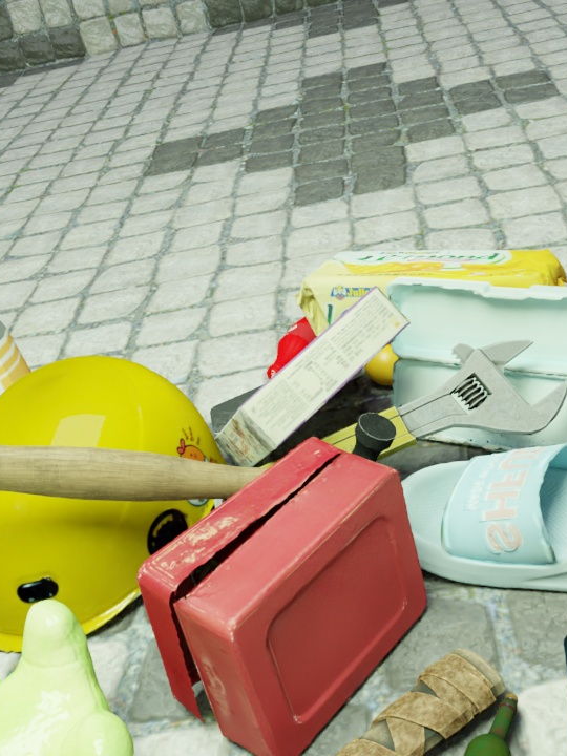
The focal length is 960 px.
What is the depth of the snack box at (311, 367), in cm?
75.7
